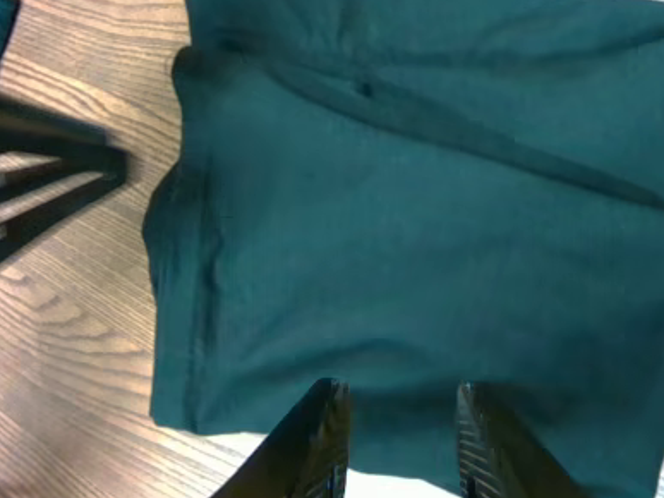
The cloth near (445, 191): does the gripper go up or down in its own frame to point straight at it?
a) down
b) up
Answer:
a)
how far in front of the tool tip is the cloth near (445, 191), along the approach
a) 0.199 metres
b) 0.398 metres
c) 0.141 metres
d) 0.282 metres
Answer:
a)
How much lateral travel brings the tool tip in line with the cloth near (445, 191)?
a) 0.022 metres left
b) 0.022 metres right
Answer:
b)
